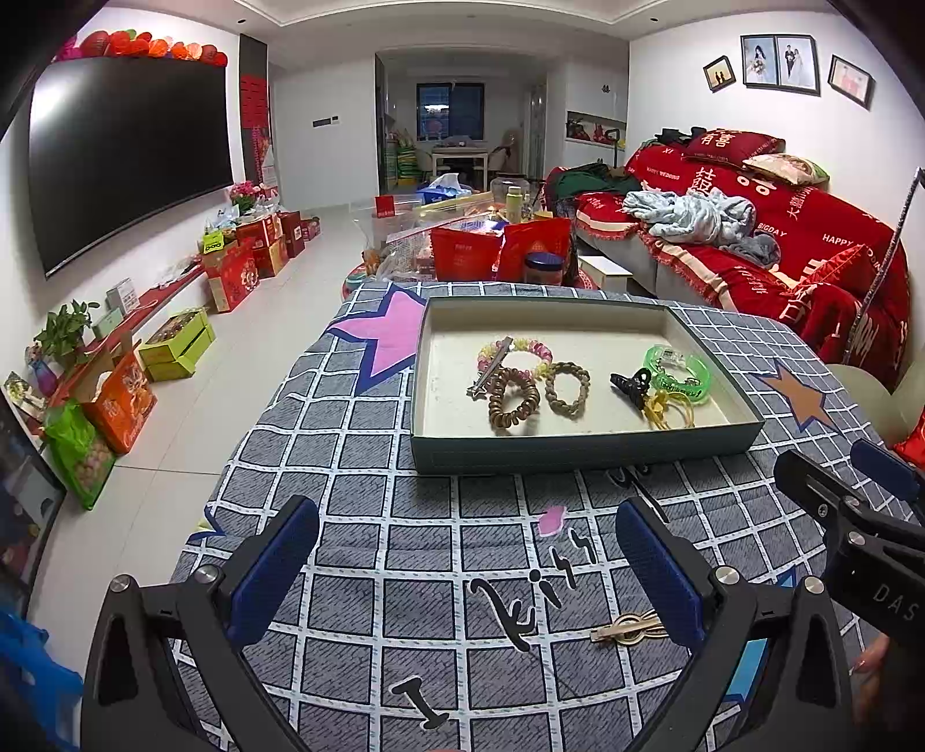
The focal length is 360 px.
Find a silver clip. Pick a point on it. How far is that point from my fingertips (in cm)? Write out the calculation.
Where the fingertips would meet: pixel (466, 489), depth ~ 13.1 cm
Silver clip: pixel (477, 390), depth ~ 29.3 cm
Ahead = object depth - fingertip depth = 29.3 - 13.1 = 16.2 cm
Right of the fingertips ~ 0.9 cm
Down from the fingertips ~ -4.0 cm
Distance = sqrt(ahead**2 + right**2 + down**2) = sqrt(16.2**2 + 0.9**2 + (-4.0)**2) = 16.7 cm
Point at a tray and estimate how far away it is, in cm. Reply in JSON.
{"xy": [608, 338], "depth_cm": 37.2}
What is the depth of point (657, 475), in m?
0.23
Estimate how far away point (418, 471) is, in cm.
23.3
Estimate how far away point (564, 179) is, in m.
2.32
